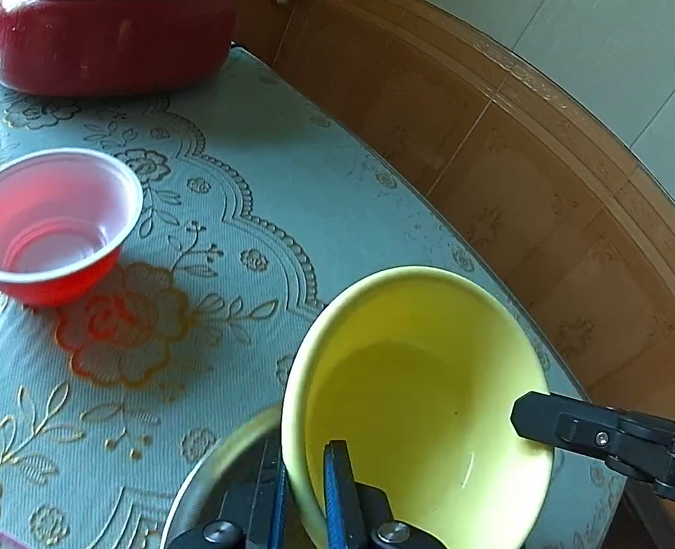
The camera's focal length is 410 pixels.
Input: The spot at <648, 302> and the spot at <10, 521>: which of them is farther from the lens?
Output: The spot at <648, 302>, it's more distant.
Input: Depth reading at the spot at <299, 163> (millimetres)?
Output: Close to 400 millimetres.
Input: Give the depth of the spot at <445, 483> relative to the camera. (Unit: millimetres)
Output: 149 millimetres, roughly.
